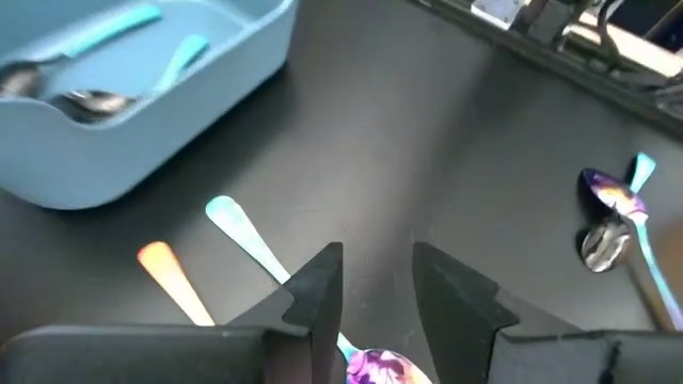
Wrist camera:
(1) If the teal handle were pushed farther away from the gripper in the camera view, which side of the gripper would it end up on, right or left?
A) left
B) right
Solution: A) left
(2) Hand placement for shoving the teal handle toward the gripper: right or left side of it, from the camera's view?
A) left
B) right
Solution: A) left
